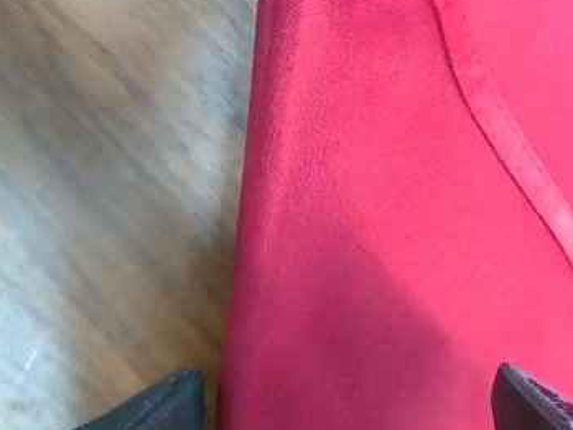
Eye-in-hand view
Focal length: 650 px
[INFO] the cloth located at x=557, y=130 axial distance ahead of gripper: 62 millimeters
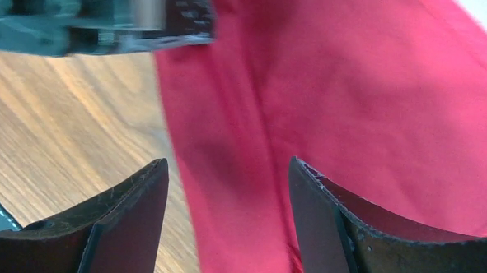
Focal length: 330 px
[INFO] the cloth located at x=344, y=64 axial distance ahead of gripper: 43 millimeters
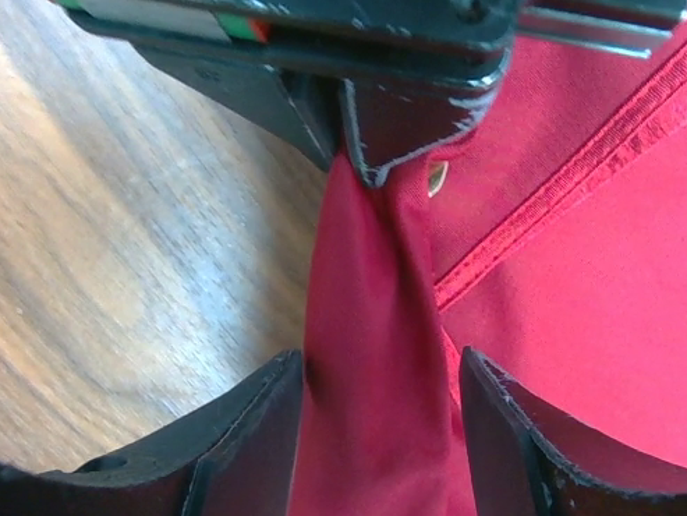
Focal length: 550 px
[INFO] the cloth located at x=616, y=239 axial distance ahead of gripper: 45 millimeters
